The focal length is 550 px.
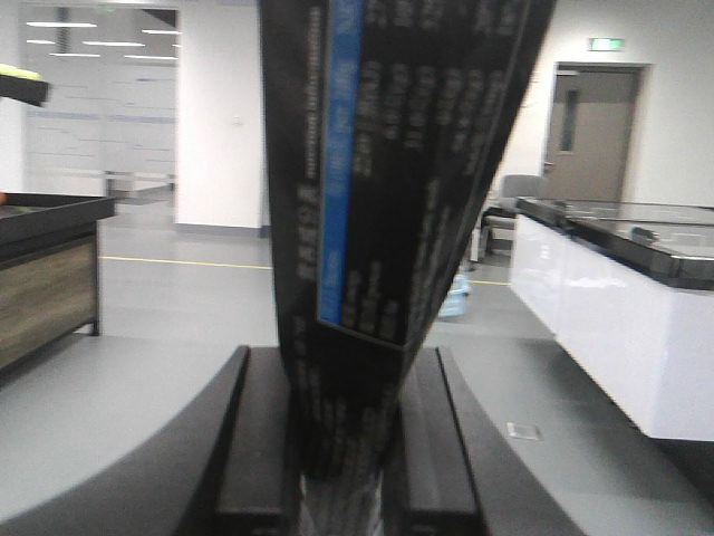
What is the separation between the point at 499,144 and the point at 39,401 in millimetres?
2546

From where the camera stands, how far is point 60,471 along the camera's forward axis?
175.1cm

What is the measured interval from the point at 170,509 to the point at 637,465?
7.373 ft

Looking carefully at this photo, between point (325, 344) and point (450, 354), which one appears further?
point (450, 354)

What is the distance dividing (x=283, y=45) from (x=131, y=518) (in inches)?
2.15

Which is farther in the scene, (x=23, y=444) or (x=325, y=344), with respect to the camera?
(x=23, y=444)

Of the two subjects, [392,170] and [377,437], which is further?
[377,437]

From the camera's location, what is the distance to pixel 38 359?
2.608 metres

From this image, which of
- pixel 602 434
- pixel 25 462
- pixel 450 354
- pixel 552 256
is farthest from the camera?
pixel 552 256

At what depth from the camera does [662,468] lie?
1902 mm

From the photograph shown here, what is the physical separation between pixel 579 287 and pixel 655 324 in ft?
1.816

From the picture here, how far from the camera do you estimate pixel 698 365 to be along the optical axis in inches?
56.86

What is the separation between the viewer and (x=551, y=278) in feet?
7.733

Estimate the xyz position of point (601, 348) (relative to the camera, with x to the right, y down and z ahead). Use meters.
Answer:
(0.843, 0.343, 1.814)

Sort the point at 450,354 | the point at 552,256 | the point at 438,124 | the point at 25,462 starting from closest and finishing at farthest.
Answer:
the point at 438,124, the point at 450,354, the point at 25,462, the point at 552,256

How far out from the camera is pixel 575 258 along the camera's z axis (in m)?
2.117

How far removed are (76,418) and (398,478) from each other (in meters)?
2.323

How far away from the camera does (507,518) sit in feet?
0.225

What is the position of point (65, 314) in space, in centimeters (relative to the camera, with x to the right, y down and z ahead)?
(-133.5, 33.6, 265.3)

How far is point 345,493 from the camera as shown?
0.098 metres

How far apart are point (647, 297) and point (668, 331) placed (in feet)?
0.435

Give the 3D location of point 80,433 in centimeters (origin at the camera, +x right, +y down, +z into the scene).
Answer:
(-94.0, 67.8, 198.1)

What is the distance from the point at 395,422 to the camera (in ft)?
0.306
